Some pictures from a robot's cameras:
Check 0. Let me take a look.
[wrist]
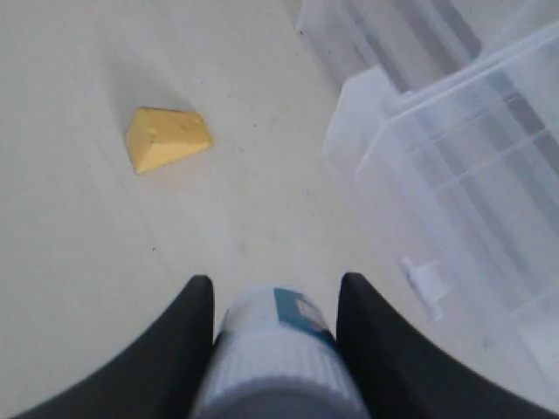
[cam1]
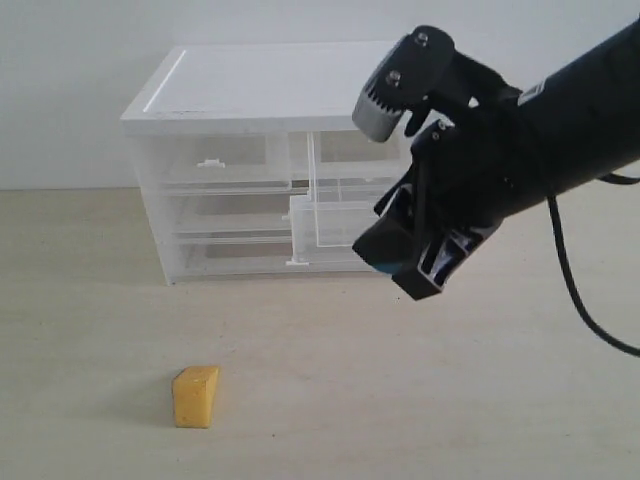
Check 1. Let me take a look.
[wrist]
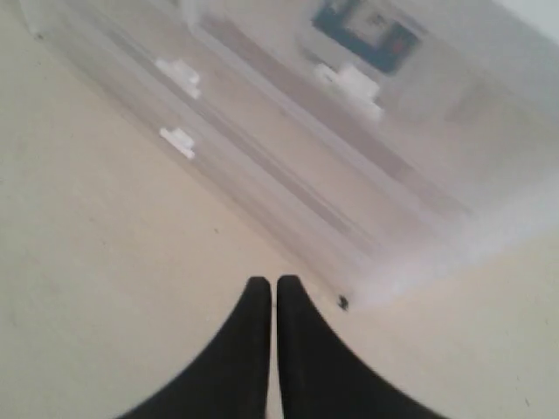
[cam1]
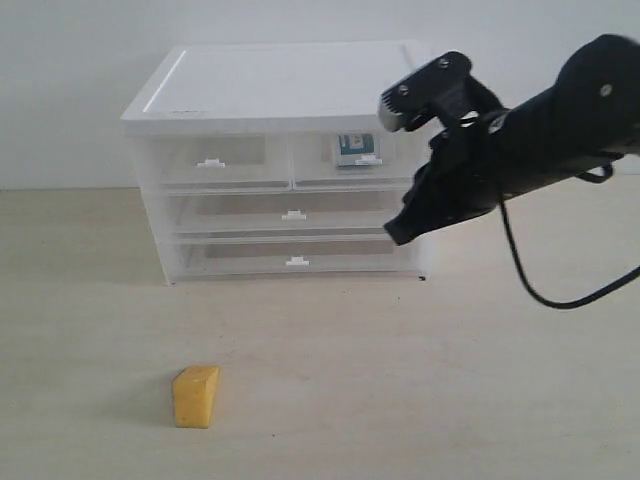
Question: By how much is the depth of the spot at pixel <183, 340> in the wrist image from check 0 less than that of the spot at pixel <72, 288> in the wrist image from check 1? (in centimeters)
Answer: 19.9

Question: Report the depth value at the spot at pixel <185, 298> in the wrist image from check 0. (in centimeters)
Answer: 10.1

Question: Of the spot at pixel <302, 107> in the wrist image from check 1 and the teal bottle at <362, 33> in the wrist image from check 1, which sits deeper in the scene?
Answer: spot at pixel <302, 107> in the wrist image from check 1

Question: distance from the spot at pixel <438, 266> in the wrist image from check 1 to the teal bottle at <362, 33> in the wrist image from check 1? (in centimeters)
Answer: 13.4

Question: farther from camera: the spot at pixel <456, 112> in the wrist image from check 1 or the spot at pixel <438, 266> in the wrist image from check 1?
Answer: spot at pixel <438, 266> in the wrist image from check 1

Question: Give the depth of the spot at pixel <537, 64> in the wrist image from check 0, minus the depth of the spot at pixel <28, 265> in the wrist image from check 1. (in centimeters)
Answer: -4.1

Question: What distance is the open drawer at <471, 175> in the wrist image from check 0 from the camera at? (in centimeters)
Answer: 32.2

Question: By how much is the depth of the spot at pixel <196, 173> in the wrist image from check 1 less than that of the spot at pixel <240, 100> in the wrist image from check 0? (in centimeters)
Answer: 7.7

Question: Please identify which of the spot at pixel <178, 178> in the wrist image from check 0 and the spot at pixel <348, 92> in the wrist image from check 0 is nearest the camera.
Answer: spot at pixel <348, 92> in the wrist image from check 0

